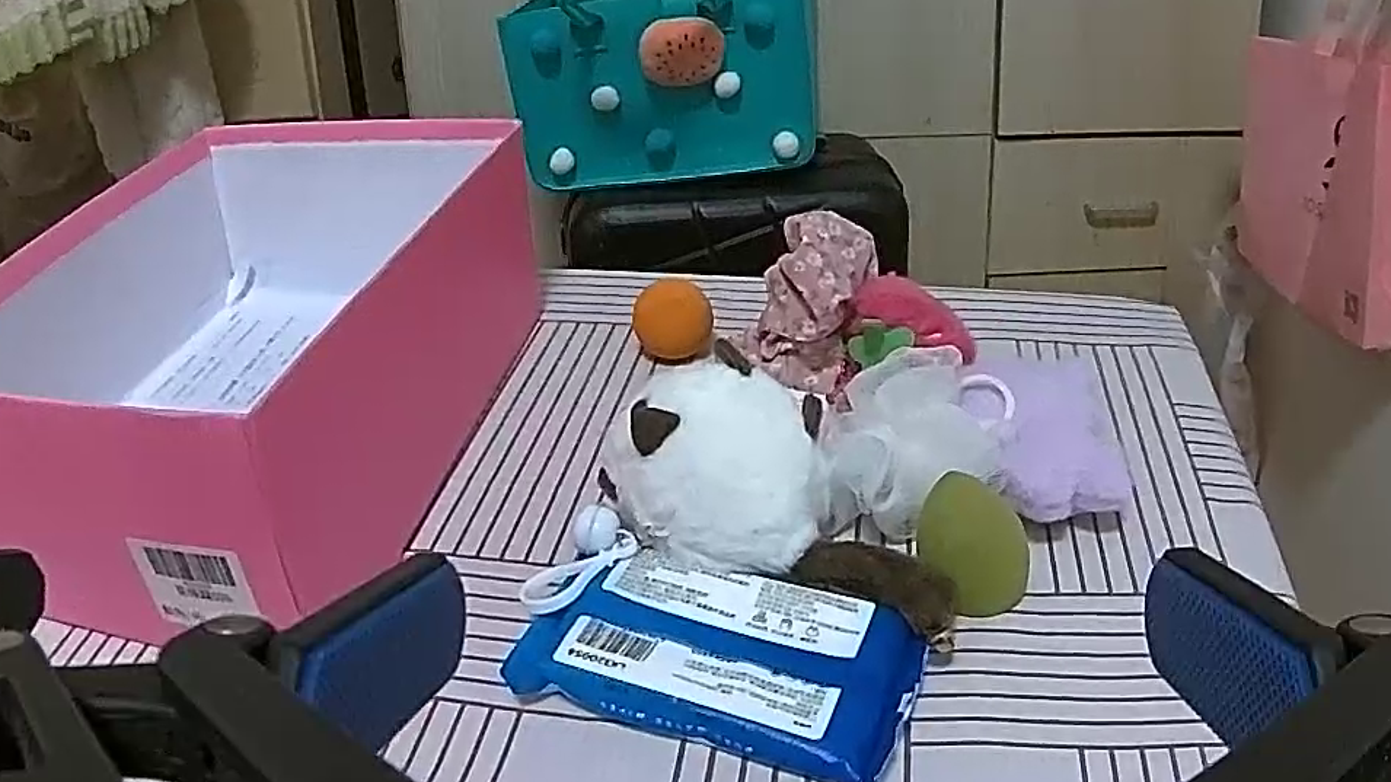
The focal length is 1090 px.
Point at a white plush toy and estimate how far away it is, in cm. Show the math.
Position in the image: (708, 463)
Edges: (625, 407), (824, 526)
Span in the image = sqrt((824 - 625)^2 + (526 - 407)^2) = 232 px
Actual span: about 8.2 cm
Depth = focal length * actual span / span in the image = 1090 * 8.2 / 232 = 38.5 cm
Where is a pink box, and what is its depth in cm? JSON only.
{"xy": [85, 424], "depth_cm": 29.4}
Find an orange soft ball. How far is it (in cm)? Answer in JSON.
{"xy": [675, 312], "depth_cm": 53.1}
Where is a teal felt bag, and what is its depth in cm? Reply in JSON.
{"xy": [643, 74], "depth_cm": 104.6}
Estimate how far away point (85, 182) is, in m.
1.312
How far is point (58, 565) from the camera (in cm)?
33.3
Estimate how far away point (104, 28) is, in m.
1.010
